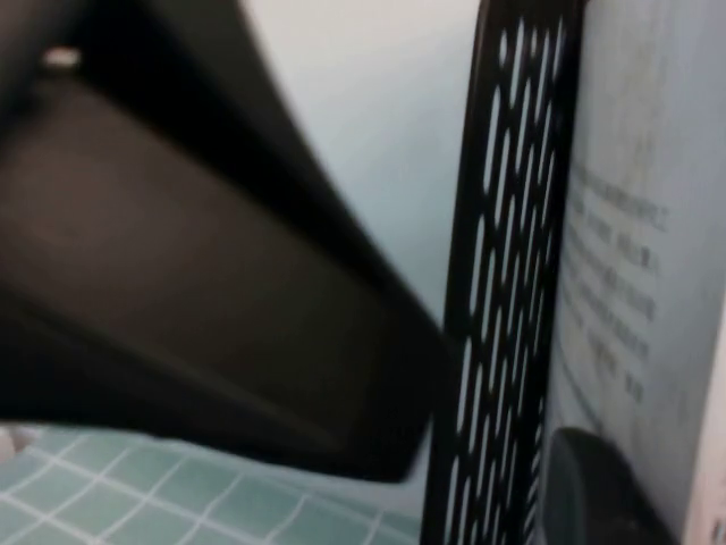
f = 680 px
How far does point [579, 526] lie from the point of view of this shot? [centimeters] ~8.1cm
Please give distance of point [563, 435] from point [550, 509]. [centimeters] ~1.4cm
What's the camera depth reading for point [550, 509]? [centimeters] ~11.2cm
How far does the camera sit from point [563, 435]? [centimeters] ~10.7cm
